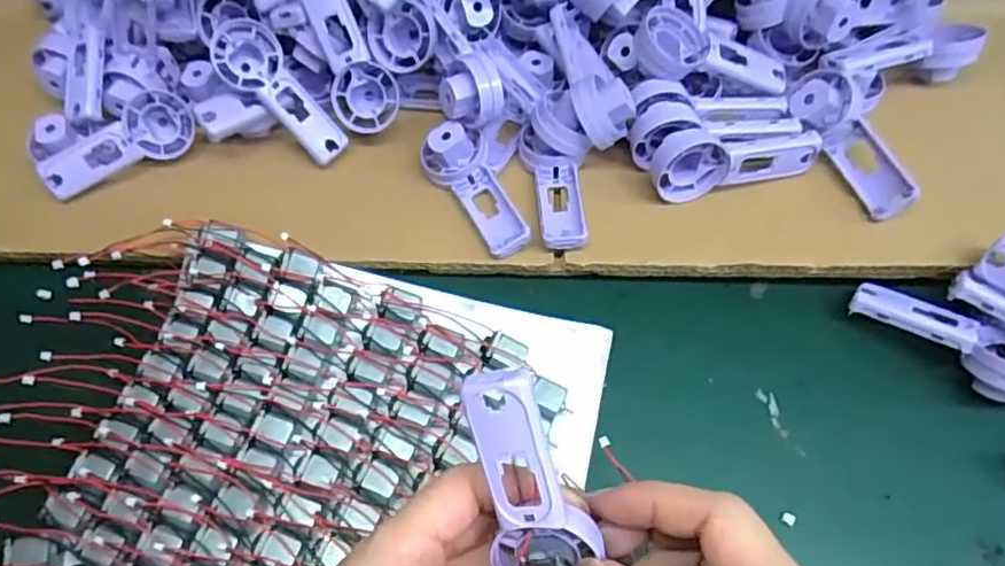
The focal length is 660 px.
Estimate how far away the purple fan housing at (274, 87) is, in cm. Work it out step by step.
Opposite edges: (217, 25), (342, 151)
Physical span ~ 10.7 cm
Apparent span = sqrt((342 - 217)**2 + (151 - 25)**2) = 177 px
Depth = focal length * physical span / apparent span = 660 * 10.7 / 177 = 39.9 cm
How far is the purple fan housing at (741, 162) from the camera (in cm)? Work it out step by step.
Opposite edges: (649, 175), (818, 134)
Physical span ~ 9.6 cm
Apparent span = sqrt((818 - 649)**2 + (175 - 134)**2) = 174 px
Depth = focal length * physical span / apparent span = 660 * 9.6 / 174 = 36.4 cm
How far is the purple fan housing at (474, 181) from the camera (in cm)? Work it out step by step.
Opposite edges: (438, 125), (507, 257)
Physical span ~ 8.5 cm
Apparent span = sqrt((507 - 438)**2 + (257 - 125)**2) = 149 px
Depth = focal length * physical span / apparent span = 660 * 8.5 / 149 = 37.7 cm
